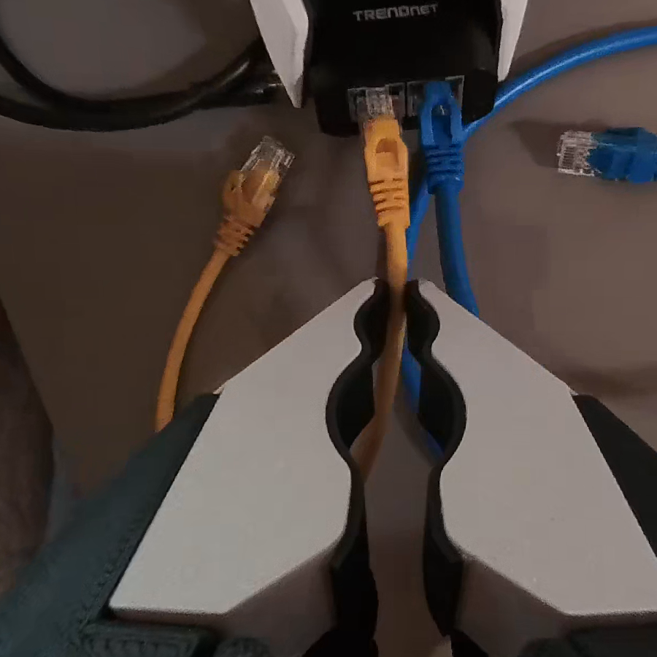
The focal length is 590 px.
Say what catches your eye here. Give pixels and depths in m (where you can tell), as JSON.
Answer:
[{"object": "loose orange plug", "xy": [256, 181], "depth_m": 0.199}, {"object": "switch", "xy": [404, 22], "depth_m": 0.168}, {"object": "loose blue plug", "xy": [608, 155], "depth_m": 0.169}, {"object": "orange cord", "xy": [393, 242]}]

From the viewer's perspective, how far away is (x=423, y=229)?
0.634 feet

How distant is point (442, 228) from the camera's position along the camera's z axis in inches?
6.44

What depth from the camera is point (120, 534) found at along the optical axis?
7.7 cm

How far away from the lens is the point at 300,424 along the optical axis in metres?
0.091

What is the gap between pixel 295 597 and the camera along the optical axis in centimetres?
6.8

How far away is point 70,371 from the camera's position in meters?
0.220

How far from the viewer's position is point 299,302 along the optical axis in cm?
20.2
